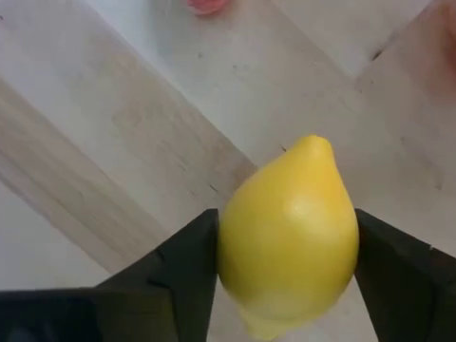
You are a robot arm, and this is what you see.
the yellow toy lemon width (real): 4.5 cm.
camera range to the yellow toy lemon: 8.3 cm.
